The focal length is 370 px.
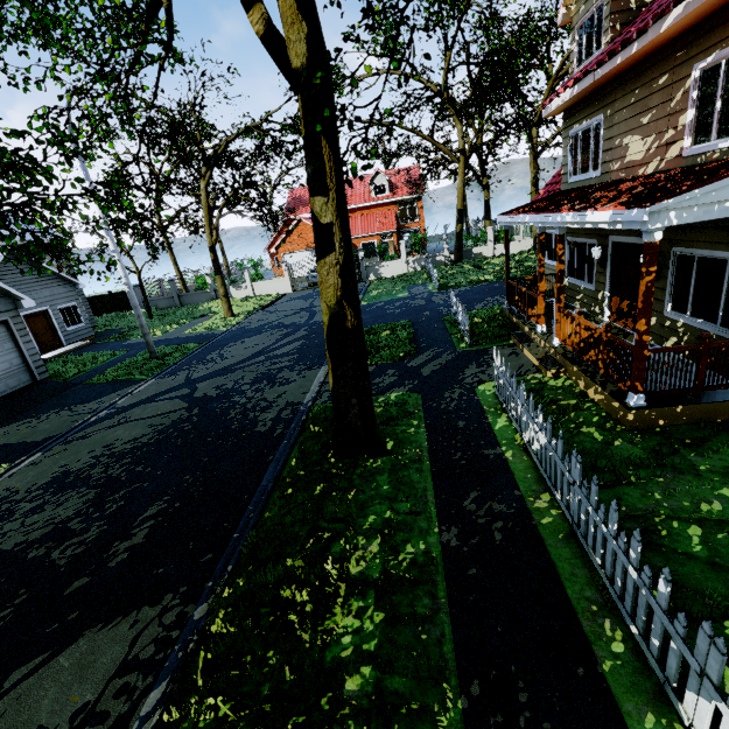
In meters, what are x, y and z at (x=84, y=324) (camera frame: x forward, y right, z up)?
(22.52, -16.82, 2.40)

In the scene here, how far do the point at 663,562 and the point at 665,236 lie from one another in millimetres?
6568

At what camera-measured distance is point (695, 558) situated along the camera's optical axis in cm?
399

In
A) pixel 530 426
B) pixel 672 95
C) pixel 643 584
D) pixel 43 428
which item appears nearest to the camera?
pixel 643 584

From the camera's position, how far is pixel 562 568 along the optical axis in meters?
4.20

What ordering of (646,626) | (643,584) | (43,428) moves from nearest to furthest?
(643,584) < (646,626) < (43,428)

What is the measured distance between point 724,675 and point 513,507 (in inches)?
92.2

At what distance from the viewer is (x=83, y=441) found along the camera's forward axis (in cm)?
978

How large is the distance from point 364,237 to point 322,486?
3689 centimetres

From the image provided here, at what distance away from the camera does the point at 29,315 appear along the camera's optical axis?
63.7ft

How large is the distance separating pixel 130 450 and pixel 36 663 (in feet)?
16.7

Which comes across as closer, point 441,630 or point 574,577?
point 441,630

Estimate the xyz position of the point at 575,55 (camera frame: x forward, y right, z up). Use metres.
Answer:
(10.15, 5.77, 8.45)

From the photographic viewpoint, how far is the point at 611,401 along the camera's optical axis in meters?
6.54

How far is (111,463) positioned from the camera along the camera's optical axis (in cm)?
840

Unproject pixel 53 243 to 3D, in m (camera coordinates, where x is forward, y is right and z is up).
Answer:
(9.27, -7.70, 3.01)

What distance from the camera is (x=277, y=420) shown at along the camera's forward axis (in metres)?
9.13

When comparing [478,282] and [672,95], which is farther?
[478,282]

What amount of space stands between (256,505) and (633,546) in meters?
5.23

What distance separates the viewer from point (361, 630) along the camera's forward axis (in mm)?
3956

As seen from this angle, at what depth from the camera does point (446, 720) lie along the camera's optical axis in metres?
3.12

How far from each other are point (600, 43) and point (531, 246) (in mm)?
20355
